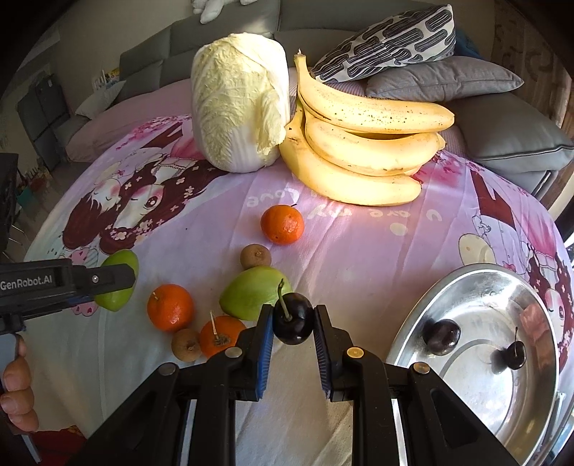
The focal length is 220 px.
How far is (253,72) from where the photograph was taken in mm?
139

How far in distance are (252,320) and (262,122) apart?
6.34 inches

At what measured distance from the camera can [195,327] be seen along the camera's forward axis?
0.16 m

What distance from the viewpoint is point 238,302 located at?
0.486 feet

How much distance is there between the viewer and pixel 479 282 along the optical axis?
0.14 metres

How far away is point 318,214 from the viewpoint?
218mm

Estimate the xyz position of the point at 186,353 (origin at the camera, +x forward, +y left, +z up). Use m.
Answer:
(0.135, 0.076, -0.073)

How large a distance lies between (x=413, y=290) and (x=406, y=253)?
3.6cm

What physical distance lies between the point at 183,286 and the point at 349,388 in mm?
166

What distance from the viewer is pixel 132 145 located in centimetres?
35.2

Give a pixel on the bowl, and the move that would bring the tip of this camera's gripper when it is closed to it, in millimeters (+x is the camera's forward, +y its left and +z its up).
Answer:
[405, 329], offset (-6, -73, -13)

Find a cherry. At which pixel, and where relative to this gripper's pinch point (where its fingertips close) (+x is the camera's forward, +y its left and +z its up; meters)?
[292,317], offset (-0.019, 0.000, 0.004)

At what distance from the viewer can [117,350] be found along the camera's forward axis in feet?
0.48

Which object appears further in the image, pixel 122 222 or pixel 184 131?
pixel 184 131

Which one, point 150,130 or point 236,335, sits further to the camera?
point 150,130

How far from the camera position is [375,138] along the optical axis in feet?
0.65

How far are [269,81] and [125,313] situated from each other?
25.7 centimetres

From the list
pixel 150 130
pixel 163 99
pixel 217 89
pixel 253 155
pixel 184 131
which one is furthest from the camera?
pixel 163 99

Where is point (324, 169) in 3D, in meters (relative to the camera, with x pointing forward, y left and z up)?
(0.213, -0.035, 0.086)
